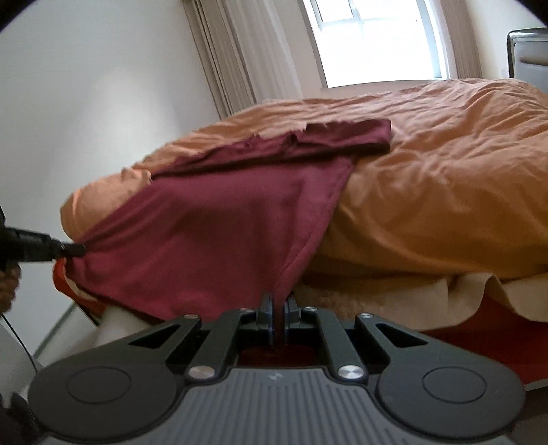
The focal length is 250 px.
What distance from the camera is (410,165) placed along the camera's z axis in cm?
28.4

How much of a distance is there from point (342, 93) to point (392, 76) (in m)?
0.920

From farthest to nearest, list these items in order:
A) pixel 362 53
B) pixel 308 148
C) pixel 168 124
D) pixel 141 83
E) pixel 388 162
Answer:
pixel 362 53, pixel 168 124, pixel 141 83, pixel 308 148, pixel 388 162

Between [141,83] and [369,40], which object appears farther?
[369,40]

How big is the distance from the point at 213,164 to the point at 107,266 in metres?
0.289

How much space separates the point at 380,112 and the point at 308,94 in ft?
8.104

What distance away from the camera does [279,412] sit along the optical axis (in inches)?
1.73

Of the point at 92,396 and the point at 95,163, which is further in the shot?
the point at 95,163

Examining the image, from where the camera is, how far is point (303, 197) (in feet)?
0.923

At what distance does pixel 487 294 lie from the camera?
17.7 centimetres

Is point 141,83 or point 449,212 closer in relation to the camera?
point 449,212

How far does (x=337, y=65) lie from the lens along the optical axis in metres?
2.783

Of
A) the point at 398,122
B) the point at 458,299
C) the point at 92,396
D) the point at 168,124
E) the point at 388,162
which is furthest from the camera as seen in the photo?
the point at 168,124

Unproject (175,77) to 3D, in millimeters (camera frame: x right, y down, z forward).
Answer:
(-1139, -1804, 2259)

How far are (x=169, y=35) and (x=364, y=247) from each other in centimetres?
324.5

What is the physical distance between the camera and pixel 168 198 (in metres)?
0.364

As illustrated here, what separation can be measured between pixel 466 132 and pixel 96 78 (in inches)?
96.17

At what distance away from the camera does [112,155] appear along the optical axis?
171.7 centimetres

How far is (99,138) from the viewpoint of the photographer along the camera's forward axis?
1.573 m

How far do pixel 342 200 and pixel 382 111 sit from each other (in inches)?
20.28

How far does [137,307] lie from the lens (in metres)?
0.212

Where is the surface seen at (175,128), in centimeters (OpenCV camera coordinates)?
(-108.8, -117.4, 236.2)

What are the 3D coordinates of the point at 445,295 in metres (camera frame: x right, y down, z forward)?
(0.163, 0.055, 0.203)
